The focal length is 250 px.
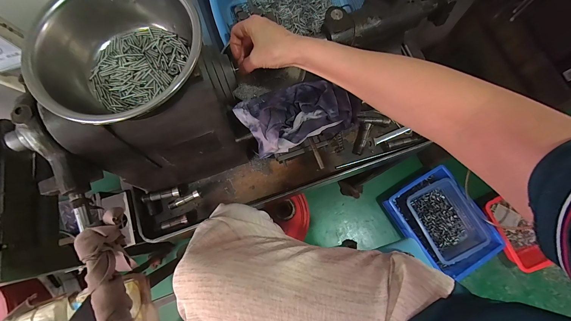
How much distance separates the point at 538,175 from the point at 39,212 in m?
0.92

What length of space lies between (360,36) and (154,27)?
0.950 feet

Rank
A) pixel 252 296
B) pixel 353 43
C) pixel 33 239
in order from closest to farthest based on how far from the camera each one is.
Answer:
pixel 252 296 < pixel 353 43 < pixel 33 239

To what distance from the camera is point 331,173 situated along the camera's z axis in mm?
566

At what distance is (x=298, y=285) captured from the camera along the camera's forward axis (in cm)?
31.0

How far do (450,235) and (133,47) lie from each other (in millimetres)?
1296

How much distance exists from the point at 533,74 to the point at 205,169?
0.85 metres

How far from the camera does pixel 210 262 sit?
310 millimetres

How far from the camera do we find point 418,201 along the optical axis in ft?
3.71

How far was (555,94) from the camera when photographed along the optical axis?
0.61 metres

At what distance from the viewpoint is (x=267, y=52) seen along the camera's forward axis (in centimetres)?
32.5

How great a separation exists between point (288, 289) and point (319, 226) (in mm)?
892

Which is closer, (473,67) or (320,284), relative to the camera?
(320,284)

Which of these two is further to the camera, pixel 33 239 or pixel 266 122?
pixel 33 239

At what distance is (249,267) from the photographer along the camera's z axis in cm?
31.1

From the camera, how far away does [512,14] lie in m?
0.62

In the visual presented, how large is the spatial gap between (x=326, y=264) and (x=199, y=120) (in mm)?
276

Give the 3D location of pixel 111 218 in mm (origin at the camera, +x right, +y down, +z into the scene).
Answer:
(-223, 74, 320)

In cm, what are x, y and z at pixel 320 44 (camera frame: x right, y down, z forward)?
(4.2, -13.7, 29.6)

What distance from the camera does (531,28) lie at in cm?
61.2

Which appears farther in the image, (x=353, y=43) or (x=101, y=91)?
(x=353, y=43)

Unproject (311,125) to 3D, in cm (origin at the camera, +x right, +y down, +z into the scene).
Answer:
(3.5, -4.8, 34.0)

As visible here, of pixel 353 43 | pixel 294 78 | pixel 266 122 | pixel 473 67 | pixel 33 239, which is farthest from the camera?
pixel 473 67
